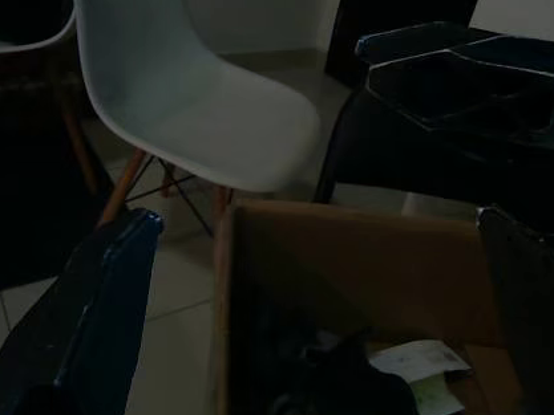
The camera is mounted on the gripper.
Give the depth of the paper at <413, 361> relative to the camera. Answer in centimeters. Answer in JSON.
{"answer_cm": 61.1}

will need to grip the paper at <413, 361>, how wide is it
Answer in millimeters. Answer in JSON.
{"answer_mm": 44}

